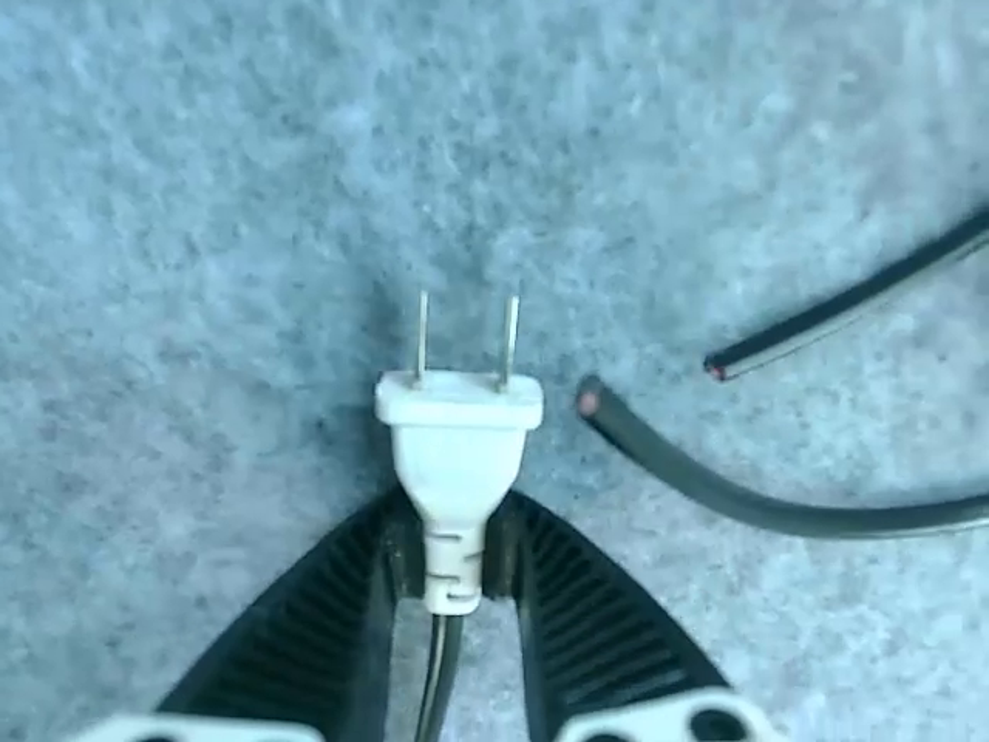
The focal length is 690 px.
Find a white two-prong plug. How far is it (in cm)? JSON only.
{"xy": [461, 424], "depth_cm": 10.4}
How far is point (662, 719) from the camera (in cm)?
7.5
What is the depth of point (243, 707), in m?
0.079
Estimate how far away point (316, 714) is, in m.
0.079
